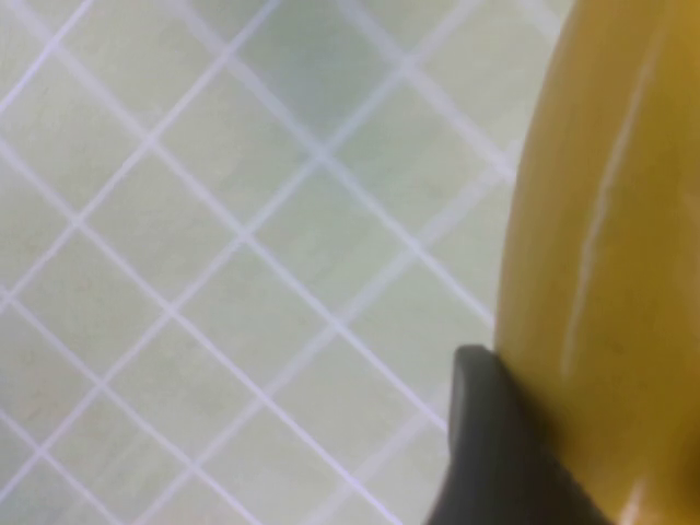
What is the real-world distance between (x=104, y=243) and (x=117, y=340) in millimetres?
37

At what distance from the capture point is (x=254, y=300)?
24.6cm

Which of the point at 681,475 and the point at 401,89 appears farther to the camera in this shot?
the point at 401,89

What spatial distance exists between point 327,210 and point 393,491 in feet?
0.356

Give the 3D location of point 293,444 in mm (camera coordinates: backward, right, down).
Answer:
(-253, -20, 64)

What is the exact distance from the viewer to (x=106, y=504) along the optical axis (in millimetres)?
265

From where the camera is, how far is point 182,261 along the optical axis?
0.247m

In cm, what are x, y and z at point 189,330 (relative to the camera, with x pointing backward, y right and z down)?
(-25.1, -6.0, 2.0)

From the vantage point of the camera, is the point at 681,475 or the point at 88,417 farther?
the point at 88,417

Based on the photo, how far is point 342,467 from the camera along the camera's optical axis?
0.827ft

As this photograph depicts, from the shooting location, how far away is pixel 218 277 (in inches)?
9.69

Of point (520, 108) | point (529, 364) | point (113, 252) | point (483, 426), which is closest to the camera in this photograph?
point (483, 426)

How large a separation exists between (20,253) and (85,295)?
0.030 m

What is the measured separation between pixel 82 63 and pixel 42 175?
0.144ft

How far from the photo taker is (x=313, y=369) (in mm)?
247

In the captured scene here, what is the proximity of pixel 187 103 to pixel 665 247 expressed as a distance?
0.184m

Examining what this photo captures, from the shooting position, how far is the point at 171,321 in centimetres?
25.1

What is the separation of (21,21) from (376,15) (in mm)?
128

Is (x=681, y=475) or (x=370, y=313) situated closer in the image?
(x=681, y=475)

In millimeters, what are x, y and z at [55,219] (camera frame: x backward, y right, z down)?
(-251, -110, -22)

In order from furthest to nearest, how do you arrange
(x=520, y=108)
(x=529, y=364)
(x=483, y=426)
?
(x=520, y=108) > (x=529, y=364) > (x=483, y=426)

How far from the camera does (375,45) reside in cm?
22.6

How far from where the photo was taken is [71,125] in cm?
24.4
